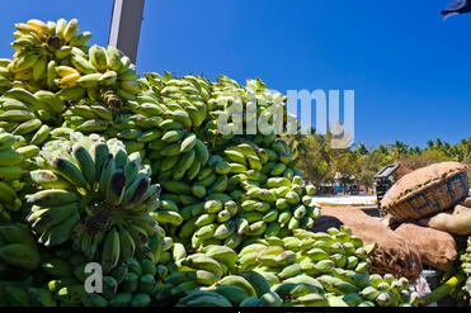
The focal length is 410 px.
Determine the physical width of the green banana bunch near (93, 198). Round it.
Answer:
About 0.4 metres
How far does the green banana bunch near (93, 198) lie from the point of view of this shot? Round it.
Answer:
About 1.2 metres
